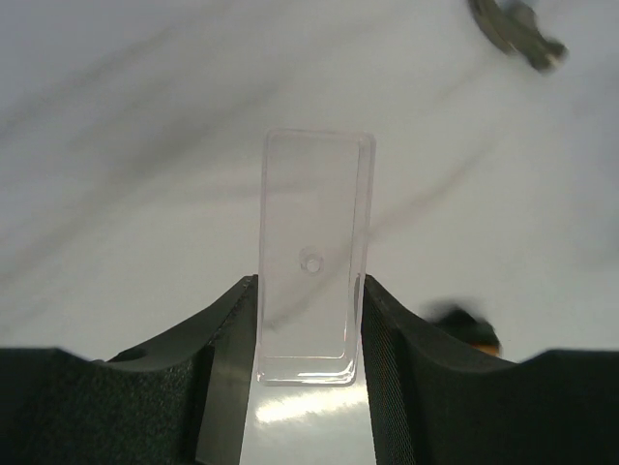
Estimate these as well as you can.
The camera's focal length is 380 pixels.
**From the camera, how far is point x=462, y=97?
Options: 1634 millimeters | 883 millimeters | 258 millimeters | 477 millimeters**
258 millimeters

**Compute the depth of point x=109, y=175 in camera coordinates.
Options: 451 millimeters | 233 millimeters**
233 millimeters

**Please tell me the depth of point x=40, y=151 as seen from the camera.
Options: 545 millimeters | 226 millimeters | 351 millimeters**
226 millimeters

